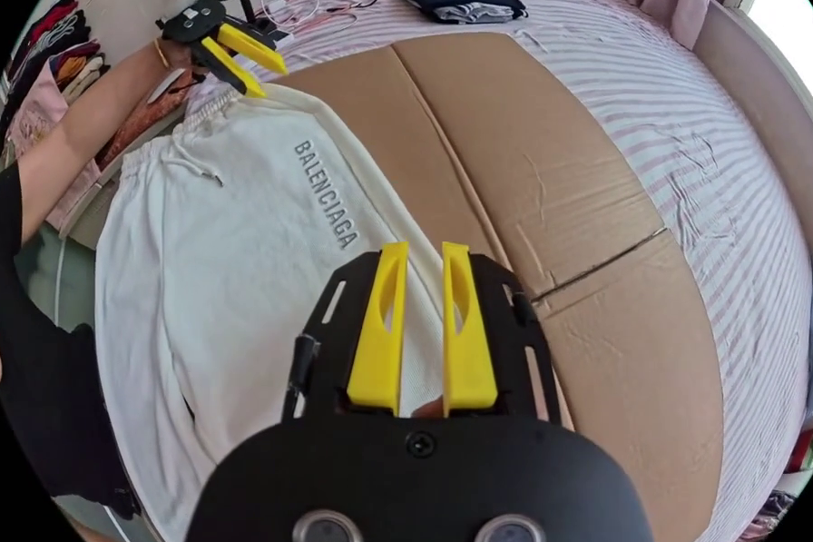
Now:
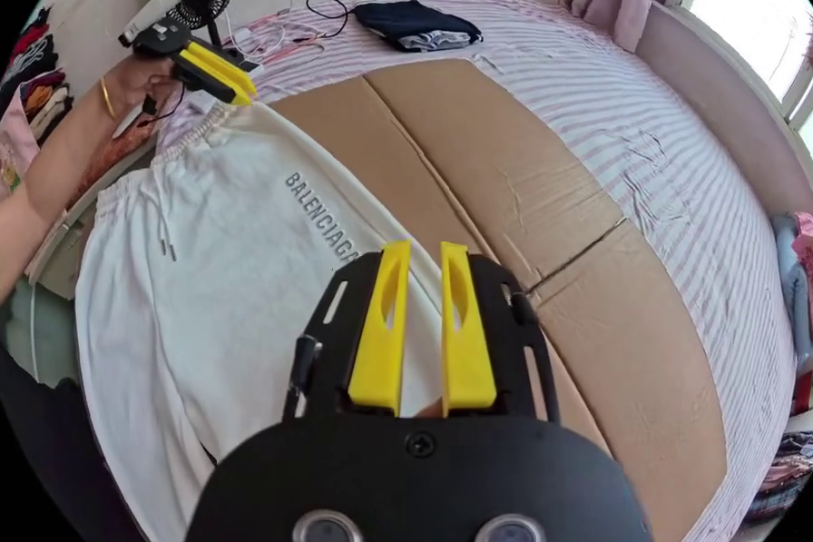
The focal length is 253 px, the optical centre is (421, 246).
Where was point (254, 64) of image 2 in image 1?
[284, 34]
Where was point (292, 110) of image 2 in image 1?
[313, 81]
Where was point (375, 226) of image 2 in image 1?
[378, 207]
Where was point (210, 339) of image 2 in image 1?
[208, 303]
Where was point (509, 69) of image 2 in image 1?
[553, 48]
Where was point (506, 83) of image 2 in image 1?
[548, 62]
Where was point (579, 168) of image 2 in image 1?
[620, 163]
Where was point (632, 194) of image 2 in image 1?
[677, 202]
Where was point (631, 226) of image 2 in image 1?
[671, 238]
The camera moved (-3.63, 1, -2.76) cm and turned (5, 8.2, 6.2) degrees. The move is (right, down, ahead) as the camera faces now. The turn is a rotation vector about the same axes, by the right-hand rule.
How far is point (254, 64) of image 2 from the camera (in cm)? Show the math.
In image 1: (284, 34)
Lens distortion: too large to triangulate
Depth by eye: about 46.4 cm
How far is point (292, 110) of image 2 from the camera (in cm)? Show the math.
In image 1: (313, 81)
Lens distortion: too large to triangulate
Depth by eye: about 39.7 cm
